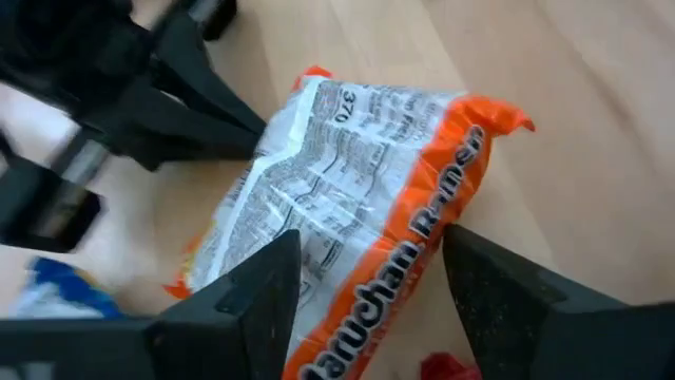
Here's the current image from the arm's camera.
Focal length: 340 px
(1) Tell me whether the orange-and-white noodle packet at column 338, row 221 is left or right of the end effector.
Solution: left
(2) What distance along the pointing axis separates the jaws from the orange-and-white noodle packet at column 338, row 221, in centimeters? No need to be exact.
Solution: 1
